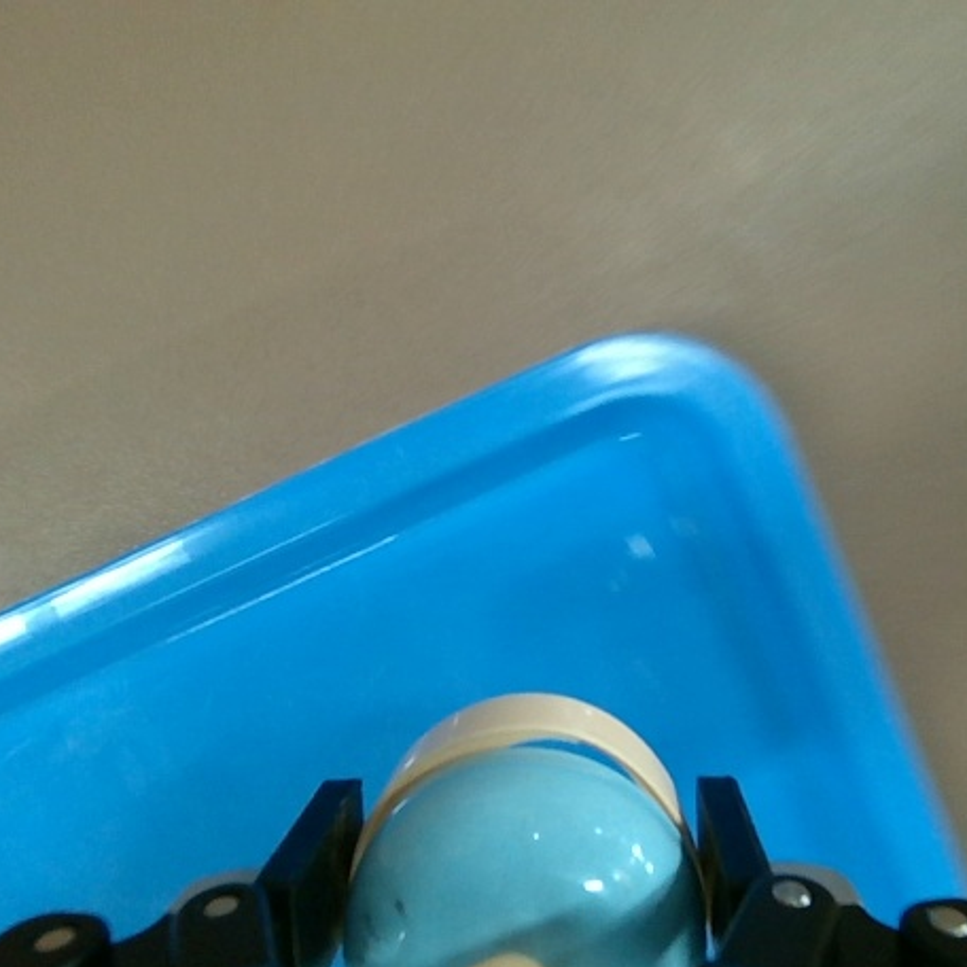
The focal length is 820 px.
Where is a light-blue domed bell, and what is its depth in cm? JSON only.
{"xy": [537, 851], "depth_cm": 12.1}
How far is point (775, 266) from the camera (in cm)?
21.7
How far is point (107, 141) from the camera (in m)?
0.20
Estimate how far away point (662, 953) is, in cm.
12.2
